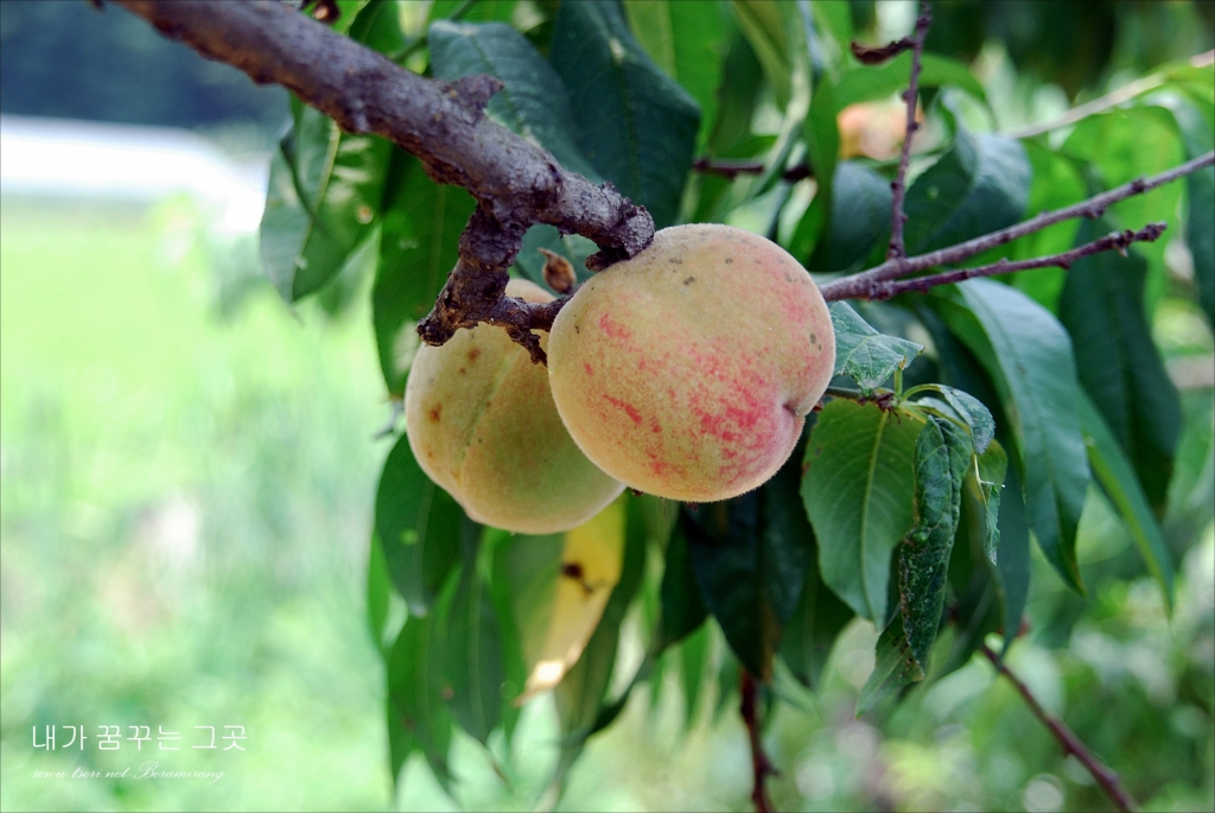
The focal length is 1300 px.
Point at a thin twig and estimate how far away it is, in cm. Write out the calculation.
Location: (1024, 264)
Opposite edges: (873, 293), (1163, 233)
Span in the image = sqrt((1163 - 873)^2 + (293 - 233)^2) = 296 px
Physical span: about 7.5 cm
Depth = focal length * physical span / span in the image = 1300 * 7.5 / 296 = 32.9 cm
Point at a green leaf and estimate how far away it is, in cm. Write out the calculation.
Location: (1031, 406)
Opposite edges: (996, 283), (1082, 591)
Span in the image = sqrt((1082 - 996)^2 + (591 - 283)^2) = 320 px
Physical span: about 9.0 cm
Depth = focal length * physical span / span in the image = 1300 * 9.0 / 320 = 36.6 cm
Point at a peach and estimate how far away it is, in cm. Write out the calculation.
Location: (692, 362)
Opposite edges: (577, 443), (810, 280)
Span in the image = sqrt((810 - 577)^2 + (443 - 280)^2) = 284 px
Physical span: about 6.1 cm
Depth = focal length * physical span / span in the image = 1300 * 6.1 / 284 = 27.9 cm
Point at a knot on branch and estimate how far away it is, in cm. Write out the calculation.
Location: (619, 232)
Opposite edges: (606, 267), (630, 199)
Span in the image = sqrt((630 - 606)^2 + (267 - 199)^2) = 72 px
Physical span: about 1.6 cm
Depth = focal length * physical span / span in the image = 1300 * 1.6 / 72 = 28.9 cm
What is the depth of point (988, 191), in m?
0.421
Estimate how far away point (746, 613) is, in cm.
39.9
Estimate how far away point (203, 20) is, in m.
0.221
